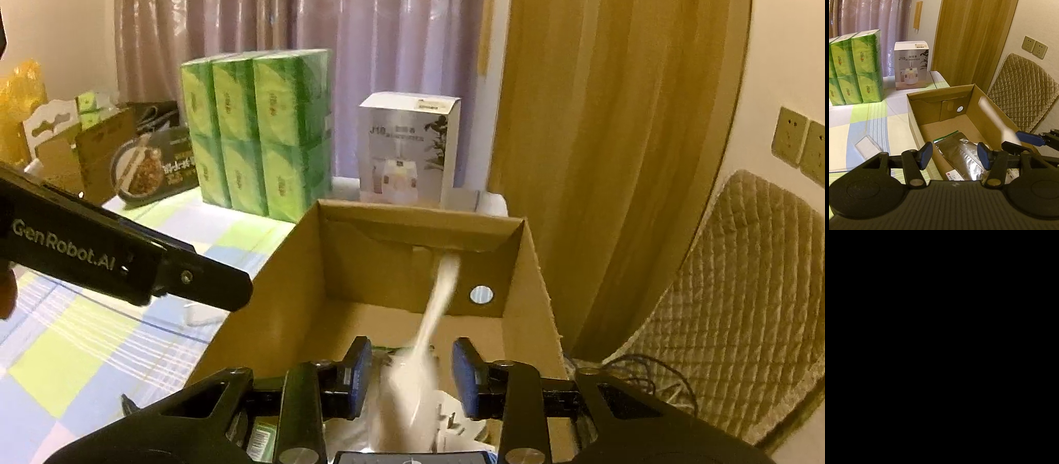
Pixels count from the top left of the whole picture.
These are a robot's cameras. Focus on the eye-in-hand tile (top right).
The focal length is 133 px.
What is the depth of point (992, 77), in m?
0.98
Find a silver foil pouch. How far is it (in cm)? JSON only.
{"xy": [963, 157], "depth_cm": 30.2}
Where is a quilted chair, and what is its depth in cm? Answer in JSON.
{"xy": [1025, 93], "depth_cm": 69.5}
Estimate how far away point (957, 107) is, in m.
0.44
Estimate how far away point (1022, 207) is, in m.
0.04
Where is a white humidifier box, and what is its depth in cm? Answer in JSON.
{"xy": [911, 65], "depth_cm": 47.0}
